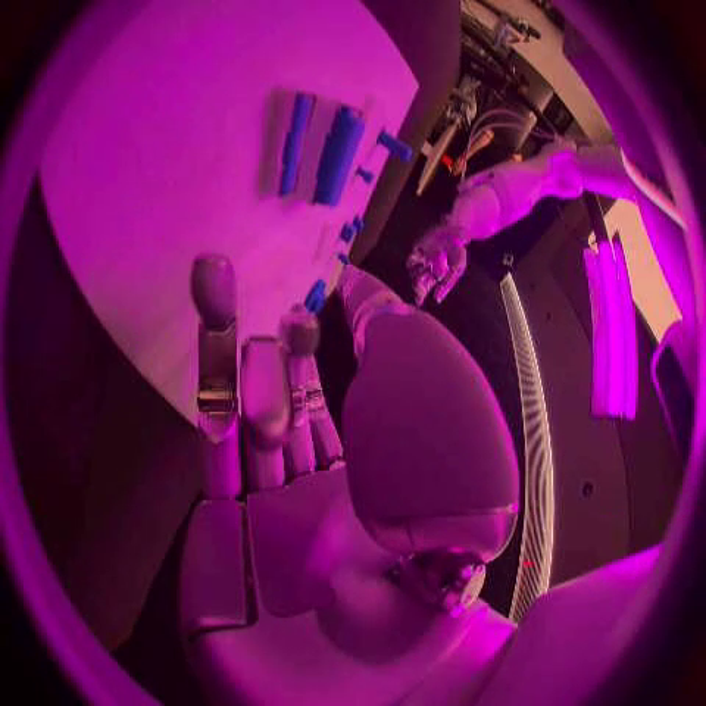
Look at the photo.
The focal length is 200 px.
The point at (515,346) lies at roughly 74 inches from the camera.
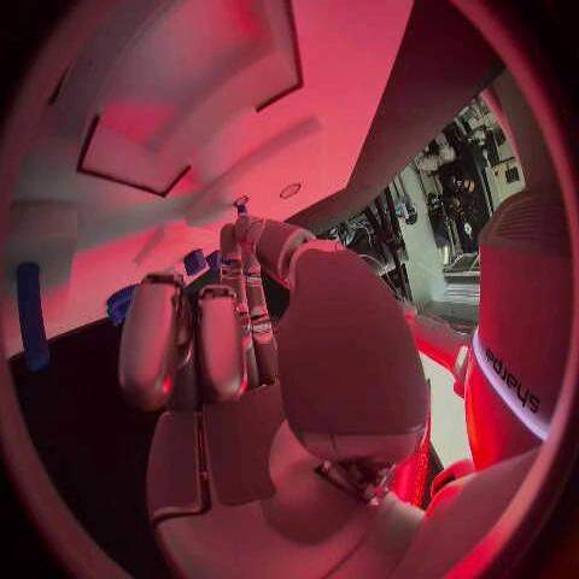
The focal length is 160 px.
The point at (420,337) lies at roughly 15 inches from the camera.
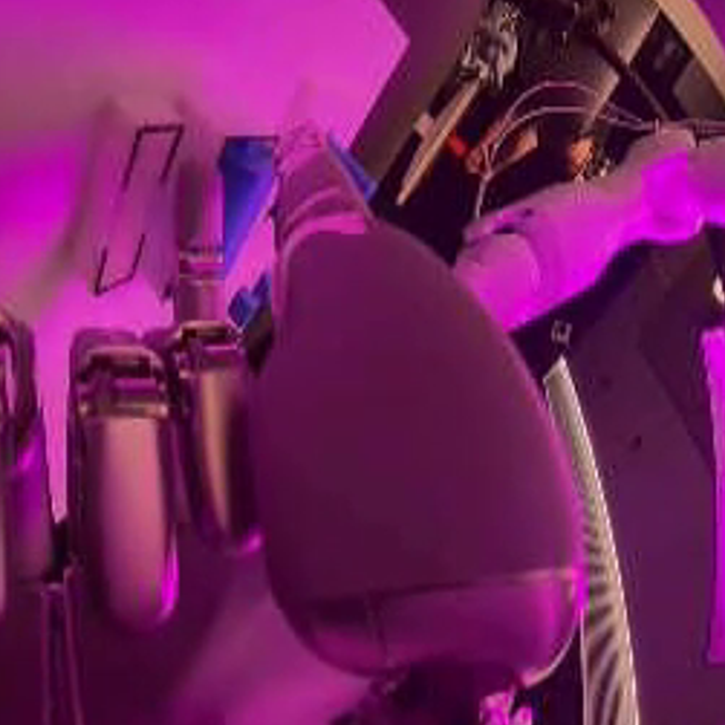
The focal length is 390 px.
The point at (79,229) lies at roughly 4 inches from the camera.
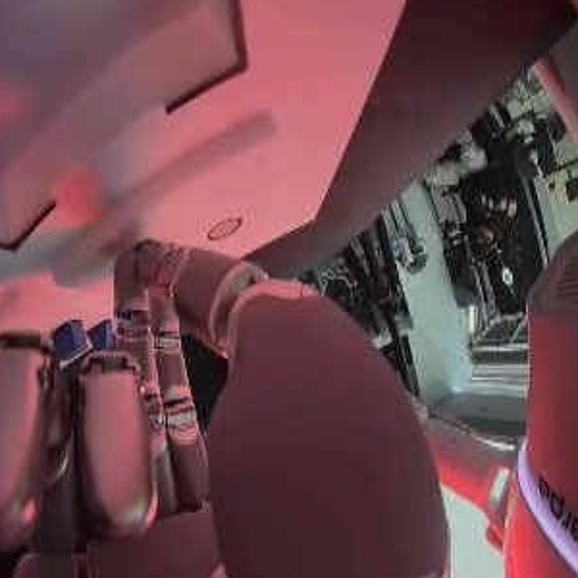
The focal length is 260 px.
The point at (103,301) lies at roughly 6 inches from the camera.
